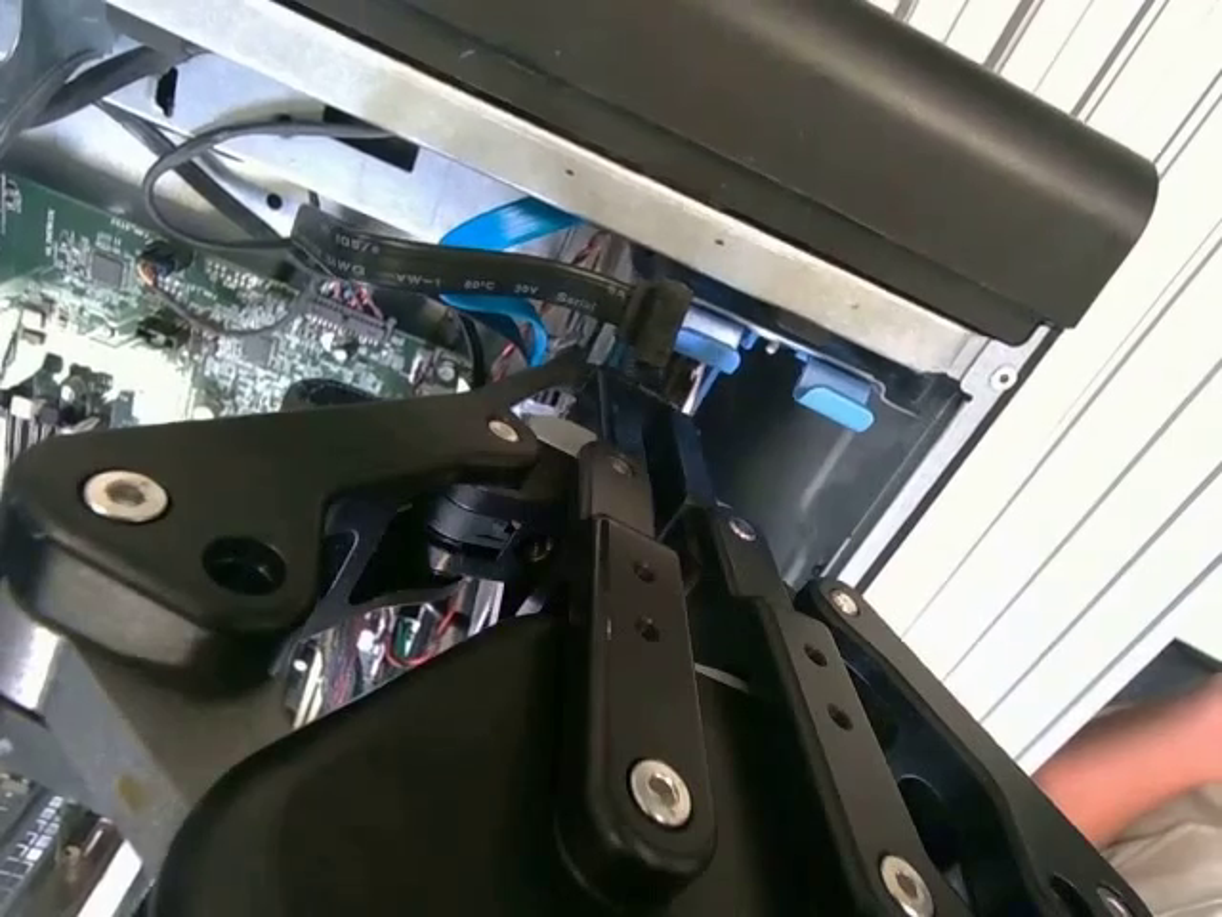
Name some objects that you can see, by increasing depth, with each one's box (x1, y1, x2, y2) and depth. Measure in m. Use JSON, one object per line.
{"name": "blue flat cable", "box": [441, 199, 579, 367], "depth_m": 0.138}
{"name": "blue plastic clip", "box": [794, 357, 874, 434], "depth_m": 0.153}
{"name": "green circuit board", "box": [0, 174, 468, 424], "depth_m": 0.291}

